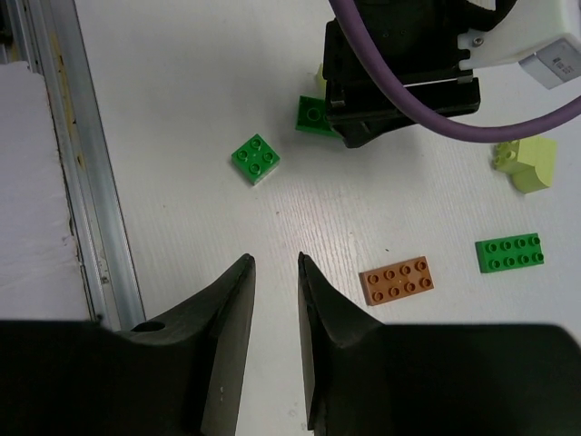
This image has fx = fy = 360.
Query: Imagine wiping the image blank with a sideways stroke beginning at the left border. Does the orange brick at (398, 281) vanish ahead of the centre point?
Result: No
Query: If the image is read out row by row starting from the top, is the lime brick at (527, 164) reached after the orange brick at (398, 281)?
Result: No
Query: Would cropping away the right half of the photo leave the lime brick at (527, 164) in it?
Result: No
Query: In normalised coordinates running from -1 at the left edge to +1 at the right edge, is the lime brick at (527, 164)'s horizontal coordinate negative or positive?
Result: Positive
